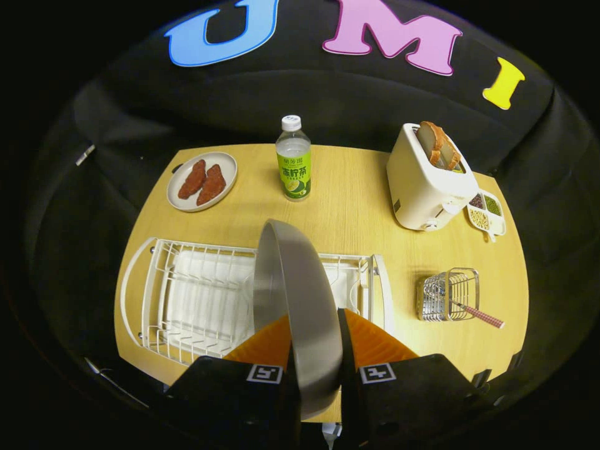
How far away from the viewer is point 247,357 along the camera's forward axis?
0.08 m

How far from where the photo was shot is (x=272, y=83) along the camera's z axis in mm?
399

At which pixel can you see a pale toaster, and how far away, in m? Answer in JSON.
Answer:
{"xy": [425, 181], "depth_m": 0.280}

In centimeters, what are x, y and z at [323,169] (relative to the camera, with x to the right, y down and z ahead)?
(5.6, -16.1, 50.0)

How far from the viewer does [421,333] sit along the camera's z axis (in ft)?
0.93

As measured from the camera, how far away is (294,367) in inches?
2.70

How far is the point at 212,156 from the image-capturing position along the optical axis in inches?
20.89

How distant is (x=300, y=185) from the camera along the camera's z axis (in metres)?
0.40

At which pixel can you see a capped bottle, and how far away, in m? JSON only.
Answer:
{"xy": [294, 159], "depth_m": 0.333}

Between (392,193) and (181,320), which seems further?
(392,193)

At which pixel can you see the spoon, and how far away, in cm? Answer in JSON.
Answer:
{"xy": [478, 314], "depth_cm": 19.0}

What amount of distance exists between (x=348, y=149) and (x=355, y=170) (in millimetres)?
101

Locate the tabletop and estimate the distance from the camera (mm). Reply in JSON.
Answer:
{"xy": [356, 206], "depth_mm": 437}

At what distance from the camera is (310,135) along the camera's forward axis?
0.57m

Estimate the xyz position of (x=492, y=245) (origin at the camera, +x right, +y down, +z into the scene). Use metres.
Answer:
(0.490, 0.054, 0.350)

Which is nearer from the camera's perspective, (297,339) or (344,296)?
(297,339)

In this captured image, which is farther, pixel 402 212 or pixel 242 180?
pixel 242 180

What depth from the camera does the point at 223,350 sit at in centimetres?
29.3

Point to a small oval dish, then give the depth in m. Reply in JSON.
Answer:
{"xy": [178, 200], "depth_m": 0.471}

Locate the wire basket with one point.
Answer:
(450, 294)

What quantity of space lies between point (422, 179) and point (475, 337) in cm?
40.9

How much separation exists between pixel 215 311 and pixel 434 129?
55.3 cm

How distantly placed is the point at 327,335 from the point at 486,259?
506mm
